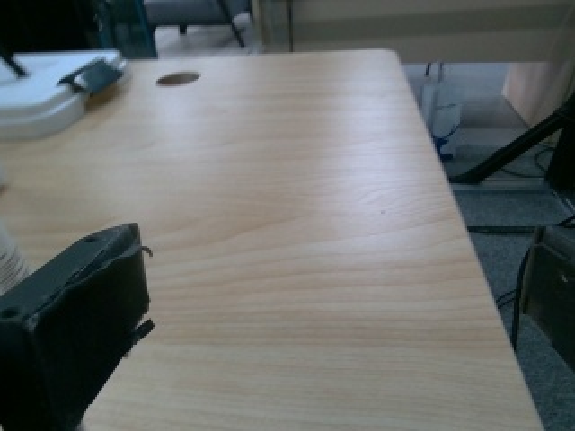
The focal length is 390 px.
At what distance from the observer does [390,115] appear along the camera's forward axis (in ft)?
1.033

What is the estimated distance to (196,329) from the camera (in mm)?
163

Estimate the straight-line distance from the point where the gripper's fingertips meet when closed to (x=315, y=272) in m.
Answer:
0.073

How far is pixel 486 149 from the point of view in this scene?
107.3 centimetres

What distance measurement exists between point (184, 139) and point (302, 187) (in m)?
0.126

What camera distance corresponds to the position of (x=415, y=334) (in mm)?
149

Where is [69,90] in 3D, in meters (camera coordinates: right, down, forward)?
(-0.199, -0.114, 0.362)

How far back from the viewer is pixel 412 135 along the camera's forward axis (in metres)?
0.284

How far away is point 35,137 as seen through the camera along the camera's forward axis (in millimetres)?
340

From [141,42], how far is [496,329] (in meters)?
1.214

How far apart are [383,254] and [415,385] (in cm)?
6.7

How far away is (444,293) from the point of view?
0.164 m

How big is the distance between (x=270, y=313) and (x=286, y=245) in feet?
0.143

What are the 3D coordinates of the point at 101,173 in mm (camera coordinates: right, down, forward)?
(-131, -30, 280)

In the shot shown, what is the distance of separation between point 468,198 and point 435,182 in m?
0.810

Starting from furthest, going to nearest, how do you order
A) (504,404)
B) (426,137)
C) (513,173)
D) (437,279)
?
(513,173) → (426,137) → (437,279) → (504,404)

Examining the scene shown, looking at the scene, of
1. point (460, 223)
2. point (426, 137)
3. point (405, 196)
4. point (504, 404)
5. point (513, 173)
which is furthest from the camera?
point (513, 173)

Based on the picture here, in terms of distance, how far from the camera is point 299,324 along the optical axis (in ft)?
0.522

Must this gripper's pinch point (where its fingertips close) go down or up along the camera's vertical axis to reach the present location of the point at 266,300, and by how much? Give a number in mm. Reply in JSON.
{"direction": "down", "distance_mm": 31}

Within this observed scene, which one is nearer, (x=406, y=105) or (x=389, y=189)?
(x=389, y=189)

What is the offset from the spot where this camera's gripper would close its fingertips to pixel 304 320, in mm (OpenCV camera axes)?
(-6, 37, 48)

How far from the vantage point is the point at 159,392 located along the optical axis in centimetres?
14.2

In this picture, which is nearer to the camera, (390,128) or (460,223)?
(460,223)

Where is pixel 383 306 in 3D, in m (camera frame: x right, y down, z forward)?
(0.040, 0.038, 0.162)

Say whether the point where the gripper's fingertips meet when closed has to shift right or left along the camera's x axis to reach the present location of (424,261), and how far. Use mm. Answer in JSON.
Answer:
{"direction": "right", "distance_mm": 51}

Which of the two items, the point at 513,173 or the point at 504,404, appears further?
the point at 513,173

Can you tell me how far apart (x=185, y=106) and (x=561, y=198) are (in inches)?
36.46
